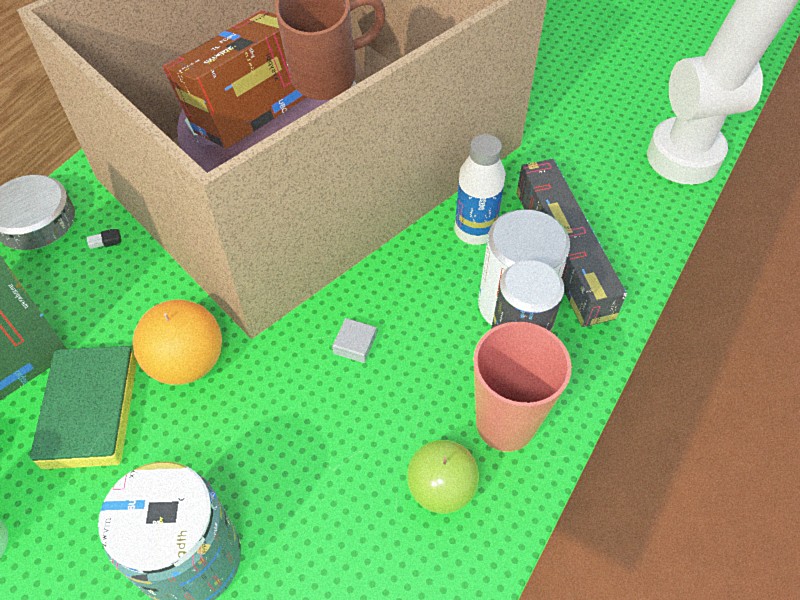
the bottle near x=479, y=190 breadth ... 1.7in
